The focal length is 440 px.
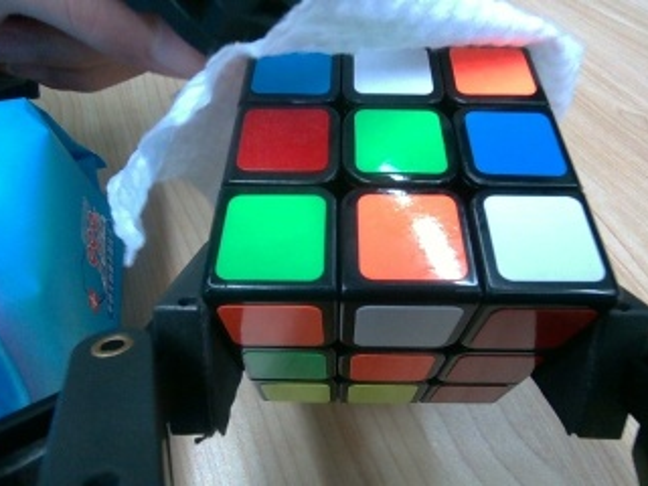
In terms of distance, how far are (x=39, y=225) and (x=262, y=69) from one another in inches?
2.75

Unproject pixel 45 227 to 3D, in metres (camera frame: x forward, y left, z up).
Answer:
(0.111, 0.070, 0.004)

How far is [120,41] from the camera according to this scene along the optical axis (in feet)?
0.330

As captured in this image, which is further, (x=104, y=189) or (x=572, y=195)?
(x=104, y=189)

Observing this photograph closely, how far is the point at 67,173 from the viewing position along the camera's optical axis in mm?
133

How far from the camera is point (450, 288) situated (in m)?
0.063

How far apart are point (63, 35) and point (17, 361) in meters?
0.084

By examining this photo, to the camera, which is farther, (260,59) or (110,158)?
(110,158)

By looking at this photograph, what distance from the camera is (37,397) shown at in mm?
92

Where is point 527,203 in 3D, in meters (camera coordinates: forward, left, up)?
(0.069, -0.033, 0.006)

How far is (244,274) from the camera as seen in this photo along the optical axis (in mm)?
65

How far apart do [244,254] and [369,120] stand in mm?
33

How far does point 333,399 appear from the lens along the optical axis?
0.108m

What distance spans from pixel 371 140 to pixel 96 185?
0.434 feet

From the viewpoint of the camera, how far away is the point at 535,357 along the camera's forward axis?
0.258ft

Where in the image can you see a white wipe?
[213, 132]

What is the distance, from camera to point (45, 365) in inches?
3.81

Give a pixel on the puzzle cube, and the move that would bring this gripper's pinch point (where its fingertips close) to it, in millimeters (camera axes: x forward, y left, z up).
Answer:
(408,193), offset (-41, -2, 14)

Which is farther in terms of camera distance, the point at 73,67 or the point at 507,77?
the point at 73,67
